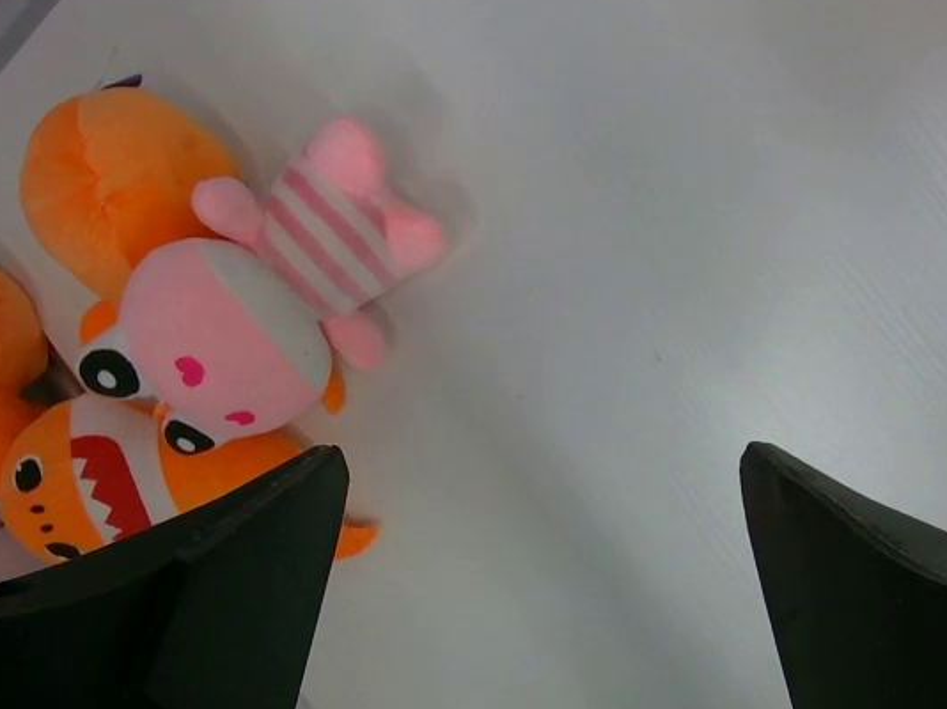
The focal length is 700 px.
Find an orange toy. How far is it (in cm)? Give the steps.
Position in the image: (114, 163)
Opposite edges: (35, 237), (202, 126)
Apparent size = sqrt((202 - 35)^2 + (237 - 126)^2) = 201 px
Physical size: about 11.1 cm
Distance = focal length * physical size / apparent size = 700 * 11.1 / 201 = 38.7 cm
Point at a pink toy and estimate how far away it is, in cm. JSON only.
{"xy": [220, 332], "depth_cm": 33.7}
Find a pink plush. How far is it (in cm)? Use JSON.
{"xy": [343, 240], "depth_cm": 37.2}
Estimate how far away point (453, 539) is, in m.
0.45
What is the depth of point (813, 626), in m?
0.11
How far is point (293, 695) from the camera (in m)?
0.12
